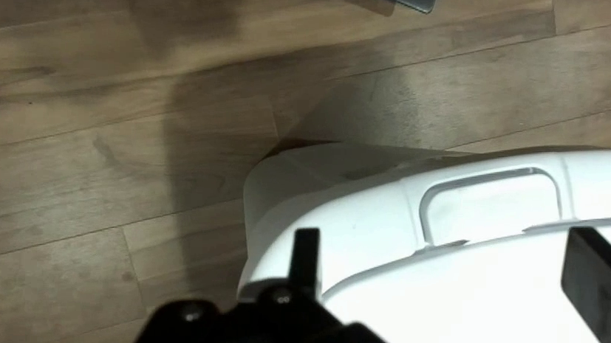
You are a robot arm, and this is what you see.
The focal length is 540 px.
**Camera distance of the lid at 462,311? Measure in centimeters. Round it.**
30 cm.

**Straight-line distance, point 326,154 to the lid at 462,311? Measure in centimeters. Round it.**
41 cm.

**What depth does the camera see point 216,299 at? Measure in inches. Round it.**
34 in.

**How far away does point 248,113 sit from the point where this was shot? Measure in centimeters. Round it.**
85 cm.

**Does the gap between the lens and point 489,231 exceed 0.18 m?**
Yes.

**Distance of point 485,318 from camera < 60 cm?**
Yes.

